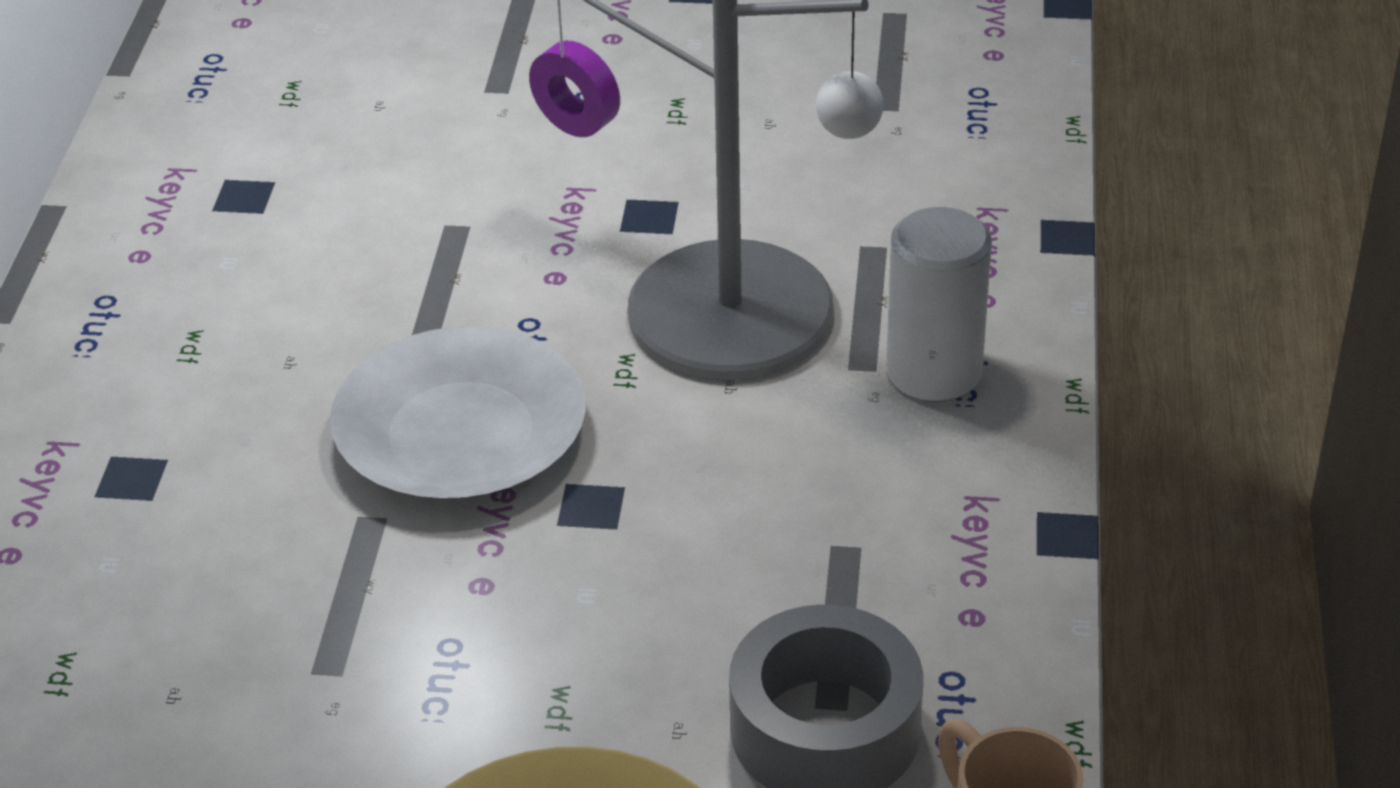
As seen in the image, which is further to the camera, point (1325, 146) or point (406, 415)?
point (1325, 146)

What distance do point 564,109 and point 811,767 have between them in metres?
0.55

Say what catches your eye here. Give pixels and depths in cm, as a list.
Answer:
- ball (849, 105): 157.3 cm

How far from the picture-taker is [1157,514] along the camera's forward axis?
2.93 m

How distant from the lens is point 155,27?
2.07 m

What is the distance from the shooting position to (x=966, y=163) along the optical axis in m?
1.91

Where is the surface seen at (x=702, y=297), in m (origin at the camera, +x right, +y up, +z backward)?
(0.002, 0.068, -1.776)

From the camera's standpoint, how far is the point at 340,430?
1.67 meters

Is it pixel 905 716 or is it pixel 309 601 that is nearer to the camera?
pixel 905 716

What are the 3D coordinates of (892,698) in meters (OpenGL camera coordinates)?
(0.111, -0.175, -1.449)

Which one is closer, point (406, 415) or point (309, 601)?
point (309, 601)

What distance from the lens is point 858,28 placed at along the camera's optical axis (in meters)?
2.05

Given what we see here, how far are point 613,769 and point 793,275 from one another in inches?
18.42

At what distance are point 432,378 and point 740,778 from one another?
407 mm

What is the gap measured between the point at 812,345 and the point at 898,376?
70 mm

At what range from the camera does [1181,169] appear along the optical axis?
11.225 feet

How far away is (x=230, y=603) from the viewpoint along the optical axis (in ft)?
5.20

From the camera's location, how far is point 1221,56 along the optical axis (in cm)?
362.0
